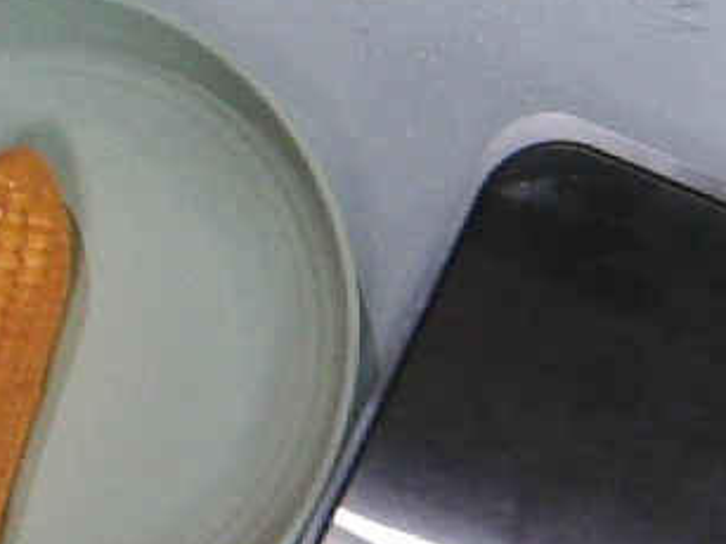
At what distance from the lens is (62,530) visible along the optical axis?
0.34 m

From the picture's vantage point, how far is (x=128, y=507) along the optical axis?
0.34 m

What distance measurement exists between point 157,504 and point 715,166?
18.3 centimetres

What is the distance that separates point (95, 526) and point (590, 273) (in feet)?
0.52

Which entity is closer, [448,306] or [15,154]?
[448,306]

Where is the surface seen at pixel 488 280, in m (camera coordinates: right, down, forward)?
(0.031, 0.002, 0.290)

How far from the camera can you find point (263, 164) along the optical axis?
32.9 centimetres

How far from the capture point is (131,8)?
0.32 meters

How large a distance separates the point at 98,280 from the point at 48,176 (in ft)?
0.12

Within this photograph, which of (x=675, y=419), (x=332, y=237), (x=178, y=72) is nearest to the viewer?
(x=675, y=419)

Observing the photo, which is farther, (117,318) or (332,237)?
(117,318)

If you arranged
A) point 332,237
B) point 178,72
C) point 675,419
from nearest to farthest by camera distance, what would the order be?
point 675,419
point 332,237
point 178,72

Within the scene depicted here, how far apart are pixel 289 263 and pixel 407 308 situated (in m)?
0.04

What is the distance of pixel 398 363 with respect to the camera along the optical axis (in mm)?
293

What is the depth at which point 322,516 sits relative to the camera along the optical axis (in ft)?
1.00

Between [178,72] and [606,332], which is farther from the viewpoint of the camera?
[178,72]

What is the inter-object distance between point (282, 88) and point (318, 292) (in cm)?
6.2

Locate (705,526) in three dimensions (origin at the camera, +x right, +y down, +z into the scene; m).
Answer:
(0.083, 0.062, 0.276)

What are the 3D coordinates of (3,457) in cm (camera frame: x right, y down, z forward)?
(-9.6, 5.0, 32.1)

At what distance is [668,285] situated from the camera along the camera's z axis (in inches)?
11.09

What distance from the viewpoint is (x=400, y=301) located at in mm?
329

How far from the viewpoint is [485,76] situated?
1.083 feet

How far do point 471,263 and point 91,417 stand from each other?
0.408 ft
